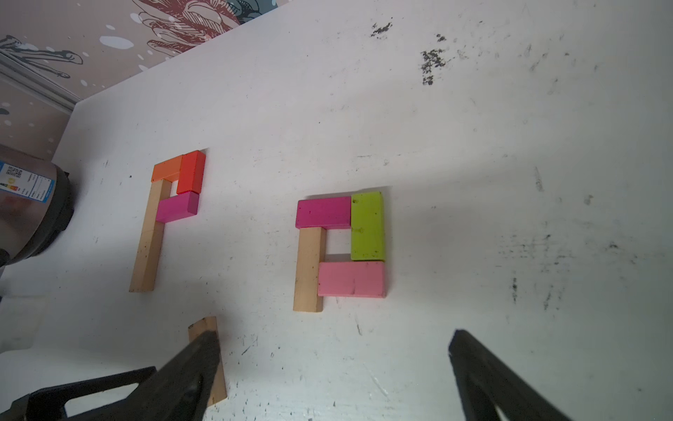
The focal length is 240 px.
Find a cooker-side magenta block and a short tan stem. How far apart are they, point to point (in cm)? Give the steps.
Cooker-side magenta block: at (177, 206), depth ~ 32.2 cm
Short tan stem: at (308, 269), depth ~ 22.8 cm
Difference in the image plane ~ 19.8 cm
Depth difference = 32.2 - 22.8 = 9.4 cm
Total distance = sqrt(difference in the image plane**2 + depth difference**2) = sqrt(19.8**2 + 9.4**2) = 21.9 cm
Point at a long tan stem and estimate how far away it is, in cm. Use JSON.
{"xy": [151, 241], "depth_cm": 32.0}
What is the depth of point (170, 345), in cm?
27.4
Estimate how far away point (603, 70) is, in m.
0.20
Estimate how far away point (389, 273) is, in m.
0.21
